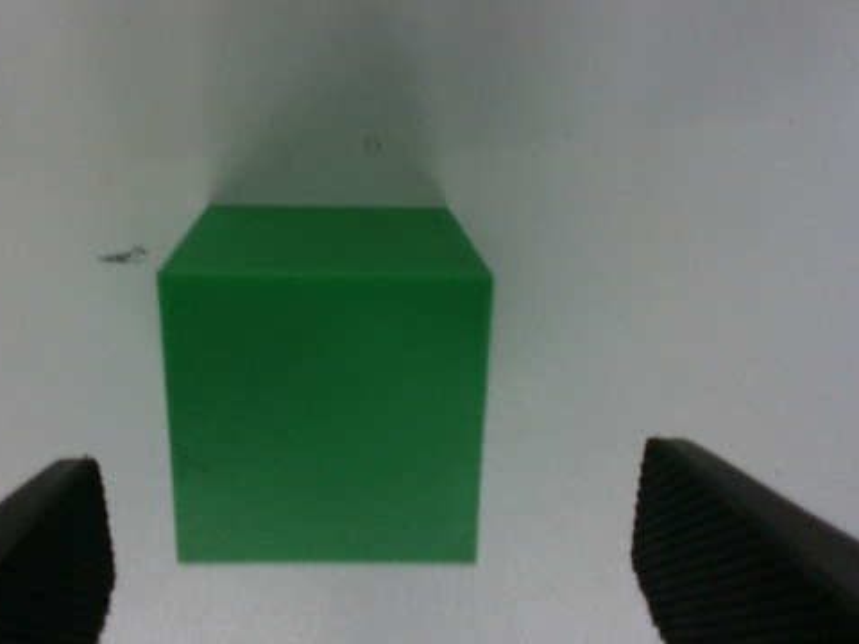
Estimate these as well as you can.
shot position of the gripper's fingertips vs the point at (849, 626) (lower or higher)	Higher.
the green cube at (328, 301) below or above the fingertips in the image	Above.
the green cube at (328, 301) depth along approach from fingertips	7 mm.
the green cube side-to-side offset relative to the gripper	Left by 8 mm.
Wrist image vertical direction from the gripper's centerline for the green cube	Up.
